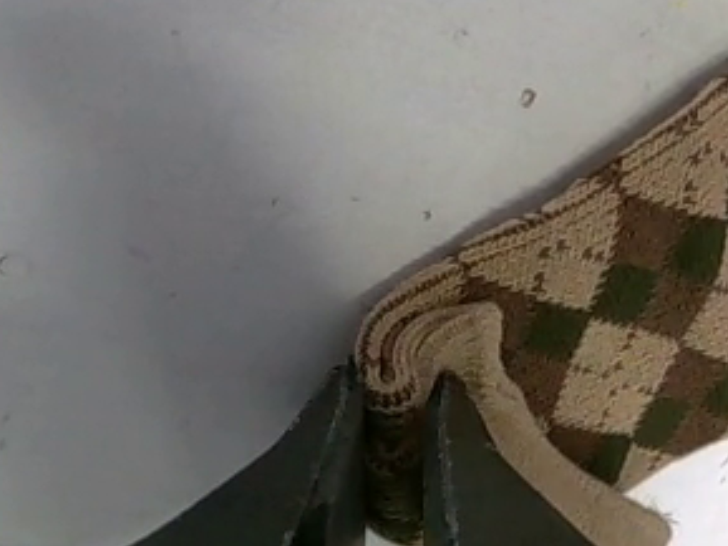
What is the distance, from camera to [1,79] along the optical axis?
0.365 ft

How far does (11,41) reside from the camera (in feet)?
0.36

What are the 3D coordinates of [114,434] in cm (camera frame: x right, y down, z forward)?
(-3.5, 2.3, 14.1)

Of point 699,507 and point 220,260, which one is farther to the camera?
point 699,507

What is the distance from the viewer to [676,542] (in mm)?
233

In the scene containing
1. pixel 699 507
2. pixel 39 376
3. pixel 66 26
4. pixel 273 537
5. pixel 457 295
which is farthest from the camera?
pixel 699 507

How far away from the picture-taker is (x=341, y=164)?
13.7 cm

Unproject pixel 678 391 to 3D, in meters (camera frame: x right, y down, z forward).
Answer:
(0.060, 0.023, 0.184)

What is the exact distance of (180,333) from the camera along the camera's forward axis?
13.8cm

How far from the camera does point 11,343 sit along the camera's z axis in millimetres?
127

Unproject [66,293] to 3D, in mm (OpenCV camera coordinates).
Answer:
(-37, 3, 127)

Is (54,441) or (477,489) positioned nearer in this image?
(477,489)

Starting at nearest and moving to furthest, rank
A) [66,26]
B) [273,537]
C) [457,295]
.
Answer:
[273,537], [66,26], [457,295]

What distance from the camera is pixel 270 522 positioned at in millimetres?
88

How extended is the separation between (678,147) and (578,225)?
2.2 cm

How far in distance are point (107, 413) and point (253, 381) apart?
21mm

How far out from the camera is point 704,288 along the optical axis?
174 millimetres

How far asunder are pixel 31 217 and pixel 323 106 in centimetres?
3.9

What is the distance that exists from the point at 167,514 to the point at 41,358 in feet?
0.12

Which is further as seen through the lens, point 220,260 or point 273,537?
point 220,260

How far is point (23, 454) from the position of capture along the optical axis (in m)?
0.14
